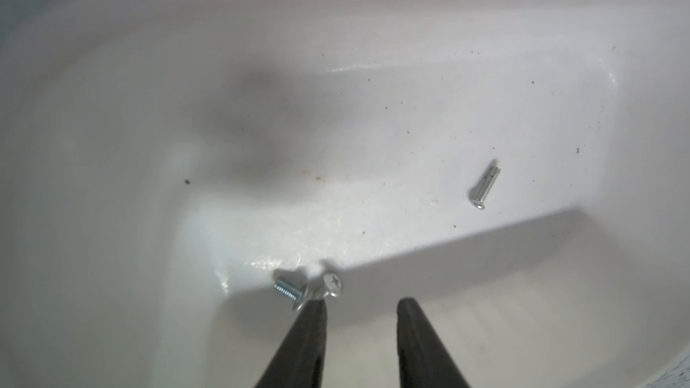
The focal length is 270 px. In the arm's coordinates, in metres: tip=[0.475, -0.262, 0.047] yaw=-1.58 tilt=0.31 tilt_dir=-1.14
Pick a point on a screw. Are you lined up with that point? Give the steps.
Screw: pixel (487, 181)
Where the gripper would land: (348, 253)
Error right in the picture: about 0.071 m
Error up in the picture: about 0.026 m
Picture right, in the arm's axes = (cos(yaw), sin(yaw)) = (cos(-1.58), sin(-1.58)) = (-0.009, -1.000)
Picture up, in the arm's axes = (-sin(yaw), cos(yaw)) = (1.000, -0.009)
Move = error right * picture right + error up * picture up = 0.071 * (-0.009, -1.000) + 0.026 * (1.000, -0.009) = (0.025, -0.071) m
Target = tip + move = (0.475, -0.262) + (0.025, -0.071) = (0.500, -0.333) m
Length of the move = sqrt(0.025^2 + (-0.071)^2) = 0.075 m
Lined up (within 0.02 m)? 0.075 >= 0.02, so no
